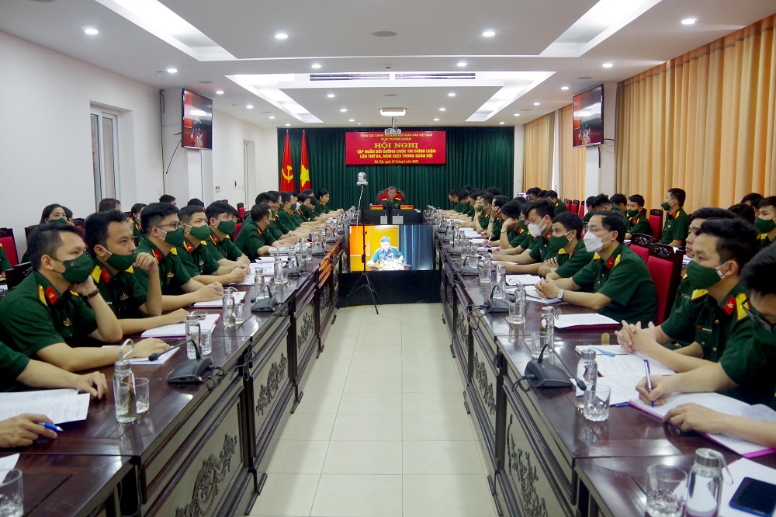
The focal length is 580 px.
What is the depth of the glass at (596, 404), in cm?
180.2
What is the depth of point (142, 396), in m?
1.84
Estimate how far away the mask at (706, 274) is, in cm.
225.0
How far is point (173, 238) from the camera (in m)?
3.15
